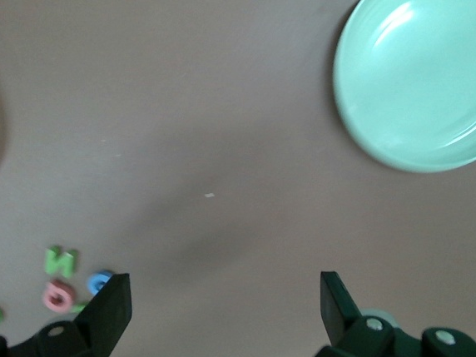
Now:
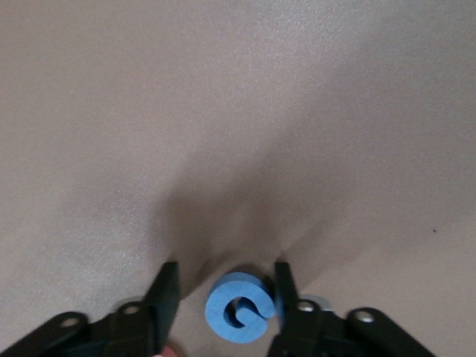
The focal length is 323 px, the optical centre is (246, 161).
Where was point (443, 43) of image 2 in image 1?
[207, 216]
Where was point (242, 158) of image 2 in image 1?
[121, 230]
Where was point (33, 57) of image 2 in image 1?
[50, 166]
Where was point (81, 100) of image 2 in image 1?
[64, 188]
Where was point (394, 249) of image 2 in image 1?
[169, 281]
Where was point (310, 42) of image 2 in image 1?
[158, 199]
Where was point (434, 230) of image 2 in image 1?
[187, 280]
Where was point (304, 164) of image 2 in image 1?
[143, 240]
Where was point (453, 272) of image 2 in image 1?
[190, 297]
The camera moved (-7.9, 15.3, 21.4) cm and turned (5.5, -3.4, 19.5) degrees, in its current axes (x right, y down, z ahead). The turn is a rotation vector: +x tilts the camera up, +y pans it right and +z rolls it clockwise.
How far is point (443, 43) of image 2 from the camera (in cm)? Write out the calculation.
In image 1: (207, 216)
Lens distortion: small
With the camera's turn undone = (207, 216) rotated by (-5.5, 3.4, -19.5) degrees = (252, 255)
Disparity in y = 255 - 43 = 212 px
Pixels from centre = 255 - 161 = 94 px
Depth = (focal length * move down - pixels from centre * move ahead) / disparity = (323 * 15.3 - 94 * 21.4) / 212 = (4941.9 - 2011.6) / 212 = 2930.3 / 212 = 13.8 cm
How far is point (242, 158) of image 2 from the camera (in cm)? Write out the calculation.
In image 1: (121, 230)
Lens distortion: small
With the camera's turn undone = (121, 230) rotated by (-5.5, 3.4, -19.5) degrees = (174, 297)
Disparity in y = 297 - 158 = 139 px
Pixels from centre = 297 - 161 = 136 px
Depth = (focal length * move down - pixels from centre * move ahead) / disparity = (323 * 15.3 - 136 * 21.4) / 139 = (4941.9 - 2910.4) / 139 = 2031.5 / 139 = 14.6 cm
